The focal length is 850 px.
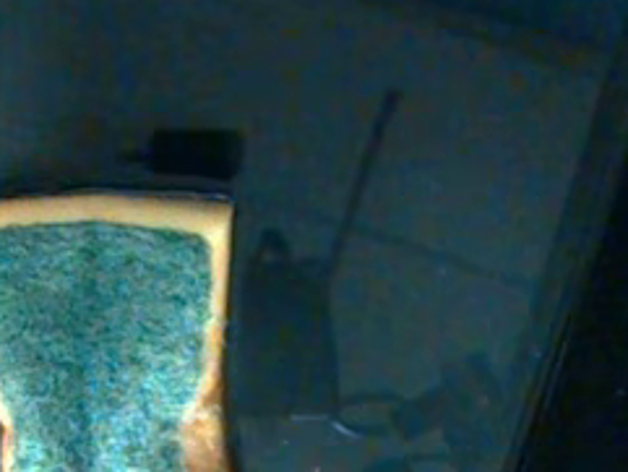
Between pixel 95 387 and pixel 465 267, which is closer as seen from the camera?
pixel 95 387

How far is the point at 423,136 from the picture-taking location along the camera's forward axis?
197 mm

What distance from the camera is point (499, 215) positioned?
0.202 meters

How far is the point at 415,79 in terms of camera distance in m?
0.196

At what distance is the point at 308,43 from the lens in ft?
0.627

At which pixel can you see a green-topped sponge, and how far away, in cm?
[108, 418], 16.3 cm

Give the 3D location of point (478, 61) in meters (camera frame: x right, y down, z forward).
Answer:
(0.037, -0.040, 0.198)

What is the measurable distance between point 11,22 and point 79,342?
0.073 m

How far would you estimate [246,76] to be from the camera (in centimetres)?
18.9

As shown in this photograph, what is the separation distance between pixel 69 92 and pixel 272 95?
45mm

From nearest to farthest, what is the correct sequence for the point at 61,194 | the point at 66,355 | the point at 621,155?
the point at 66,355 → the point at 61,194 → the point at 621,155

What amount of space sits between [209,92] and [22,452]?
0.086 m

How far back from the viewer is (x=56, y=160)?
0.184 metres

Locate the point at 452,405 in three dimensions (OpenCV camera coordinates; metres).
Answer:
(0.032, 0.040, 0.203)

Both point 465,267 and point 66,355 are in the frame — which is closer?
point 66,355

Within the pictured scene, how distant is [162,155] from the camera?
188 millimetres

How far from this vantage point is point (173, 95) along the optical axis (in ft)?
0.614

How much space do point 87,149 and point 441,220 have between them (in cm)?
8.2
